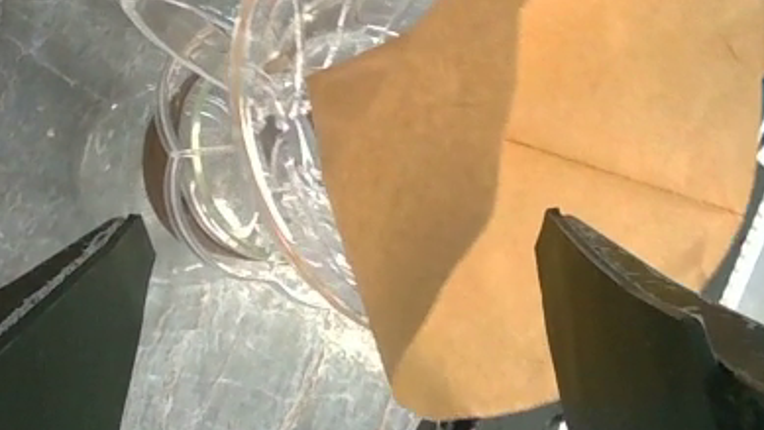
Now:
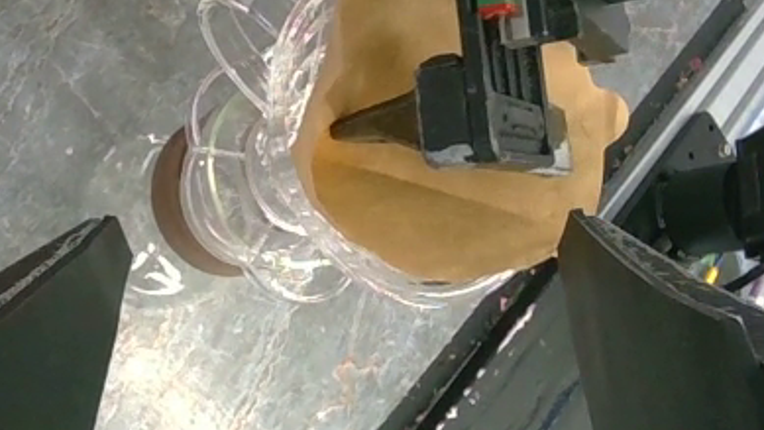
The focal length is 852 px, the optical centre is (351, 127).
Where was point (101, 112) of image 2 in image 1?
[76, 79]
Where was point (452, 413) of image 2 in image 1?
hidden
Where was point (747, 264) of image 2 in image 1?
out of view
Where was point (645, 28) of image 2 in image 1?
out of view
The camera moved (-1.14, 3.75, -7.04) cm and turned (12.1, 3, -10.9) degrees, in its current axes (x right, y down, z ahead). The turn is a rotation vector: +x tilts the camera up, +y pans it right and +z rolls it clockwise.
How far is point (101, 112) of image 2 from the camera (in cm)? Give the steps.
In image 1: (76, 79)
Lens distortion: small
Without the rotation = (76, 79) rotated by (-12.1, -3, 10.9) degrees = (22, 203)
Parallax in y = 203 - 112 = 91 px
Pixels from centre = 203 - 127 = 76 px
Depth = (focal length · move down - pixels from centre · move ahead) / parallax = (852 · 3.75 - 76 · (-7.04)) / 91 = (3195 - (-535.04)) / 91 = 3730.04 / 91 = 41.0 cm
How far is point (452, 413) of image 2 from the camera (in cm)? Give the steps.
In image 1: hidden, so can't triangulate
Estimated depth ≈ 49.2 cm
